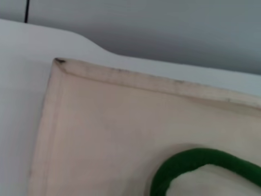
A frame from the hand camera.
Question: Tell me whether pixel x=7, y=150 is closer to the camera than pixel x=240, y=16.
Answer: yes

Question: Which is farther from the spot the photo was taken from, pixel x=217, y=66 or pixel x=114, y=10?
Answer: pixel x=217, y=66

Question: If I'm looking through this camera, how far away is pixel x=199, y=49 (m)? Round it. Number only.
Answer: 0.42

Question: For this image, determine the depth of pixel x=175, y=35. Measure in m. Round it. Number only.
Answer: 0.40

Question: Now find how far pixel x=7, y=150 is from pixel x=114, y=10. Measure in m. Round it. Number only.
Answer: 0.24

